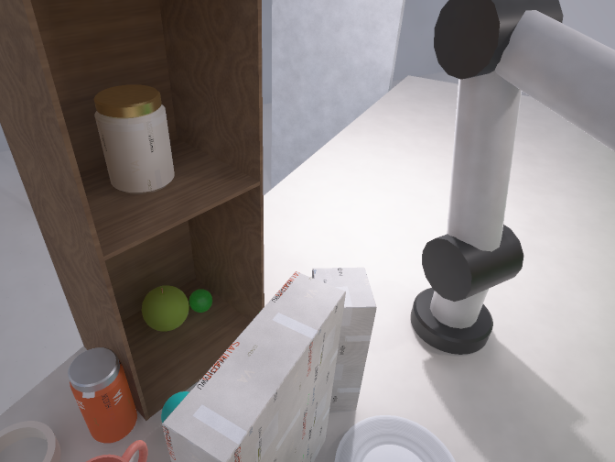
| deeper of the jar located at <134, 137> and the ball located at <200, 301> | The ball |
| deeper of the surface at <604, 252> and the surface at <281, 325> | The surface at <604, 252> |
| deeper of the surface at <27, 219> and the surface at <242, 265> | The surface at <27, 219> |
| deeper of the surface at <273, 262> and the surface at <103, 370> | The surface at <273, 262> |
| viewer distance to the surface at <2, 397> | 1341 mm |
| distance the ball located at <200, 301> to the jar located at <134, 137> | 335 mm |
